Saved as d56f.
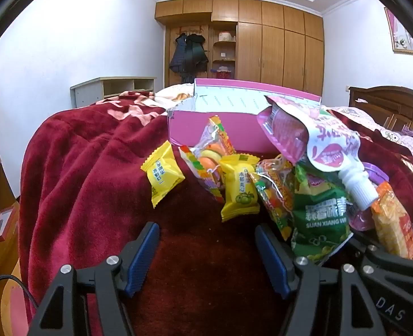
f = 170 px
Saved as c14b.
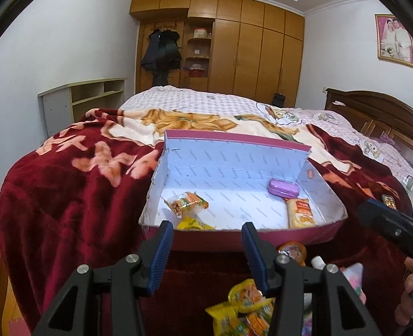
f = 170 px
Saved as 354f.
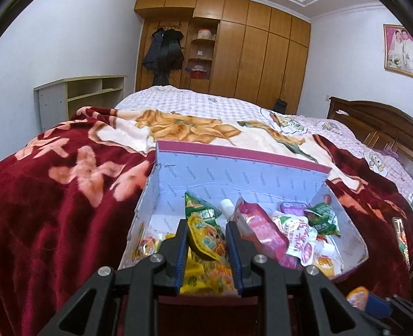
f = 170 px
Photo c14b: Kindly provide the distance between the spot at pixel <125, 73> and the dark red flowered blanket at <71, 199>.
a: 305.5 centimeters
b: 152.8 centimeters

a

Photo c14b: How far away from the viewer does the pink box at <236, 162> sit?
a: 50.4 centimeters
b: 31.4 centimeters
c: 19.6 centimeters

b

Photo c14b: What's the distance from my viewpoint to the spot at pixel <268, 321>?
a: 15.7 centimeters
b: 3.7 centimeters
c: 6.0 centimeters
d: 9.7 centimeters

d

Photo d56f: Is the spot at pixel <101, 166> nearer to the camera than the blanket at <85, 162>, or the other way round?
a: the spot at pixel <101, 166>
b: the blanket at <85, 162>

a

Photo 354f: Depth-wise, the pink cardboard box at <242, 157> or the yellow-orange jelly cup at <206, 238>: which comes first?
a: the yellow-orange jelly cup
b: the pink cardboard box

a

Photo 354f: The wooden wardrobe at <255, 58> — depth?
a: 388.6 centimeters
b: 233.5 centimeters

b

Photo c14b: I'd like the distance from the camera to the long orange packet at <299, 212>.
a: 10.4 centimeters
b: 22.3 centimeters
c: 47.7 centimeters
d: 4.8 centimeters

b

